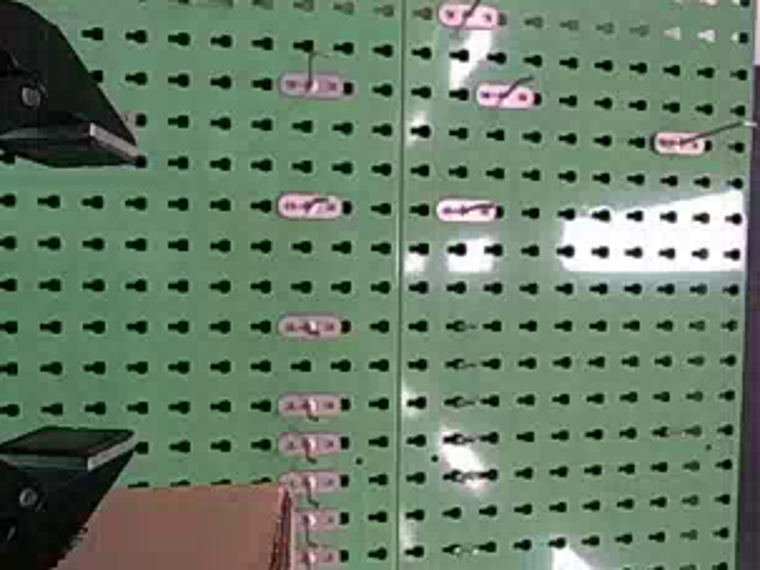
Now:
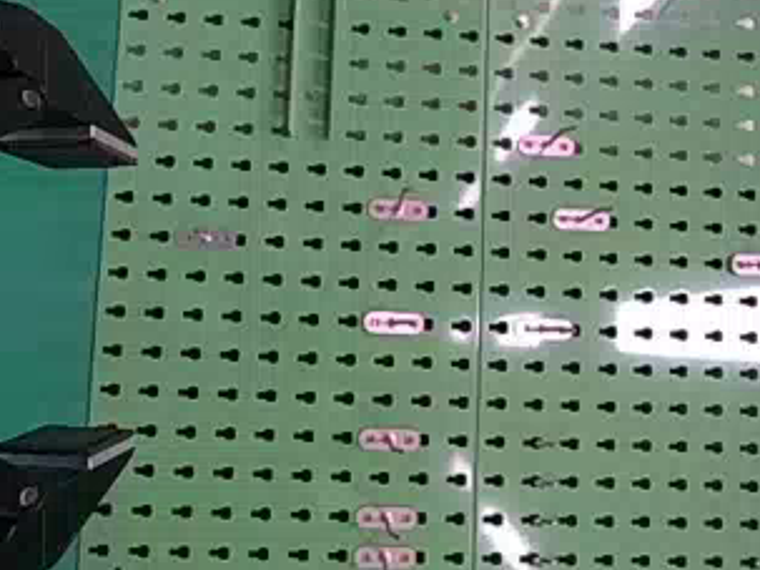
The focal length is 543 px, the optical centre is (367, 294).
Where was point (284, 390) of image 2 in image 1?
[196, 279]
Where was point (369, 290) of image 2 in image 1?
[283, 172]
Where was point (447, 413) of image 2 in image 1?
[369, 298]
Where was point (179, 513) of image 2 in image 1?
[91, 413]
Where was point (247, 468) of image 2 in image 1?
[159, 361]
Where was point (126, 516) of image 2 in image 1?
[31, 416]
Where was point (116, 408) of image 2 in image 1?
[12, 303]
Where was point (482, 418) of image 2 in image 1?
[405, 302]
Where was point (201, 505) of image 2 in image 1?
[113, 402]
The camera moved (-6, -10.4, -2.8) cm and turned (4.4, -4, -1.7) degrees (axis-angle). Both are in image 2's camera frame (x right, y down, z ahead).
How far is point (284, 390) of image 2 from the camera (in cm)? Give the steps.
Match in image 1: (196, 279)
Lens distortion: small
Corrected for the turn = (196, 279) rotated by (-4.4, 4, 1.7) degrees = (237, 316)
Shift in y = 316 - 390 = -74 px
Pixels from centre = 316 - 294 = 22 px
Depth = (focal length · move down - pixels from centre · move ahead) / shift = (543 · (-10.4) - 22 · (-2.8)) / (-74) = (-5647.2 - (-61.6)) / (-74) = -5585.6 / (-74) = 75.5 cm
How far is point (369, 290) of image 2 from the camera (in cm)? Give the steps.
Match in image 1: (283, 172)
Lens distortion: small
Corrected for the turn = (283, 172) rotated by (-4.4, 4, 1.7) degrees = (325, 214)
Shift in y = 214 - 290 = -76 px
Pixels from centre = 214 - 294 = -80 px
Depth = (focal length · move down - pixels from centre · move ahead) / shift = (543 · (-10.4) - (-80) · (-2.8)) / (-76) = (-5647.2 - 224) / (-76) = -5871.2 / (-76) = 77.3 cm
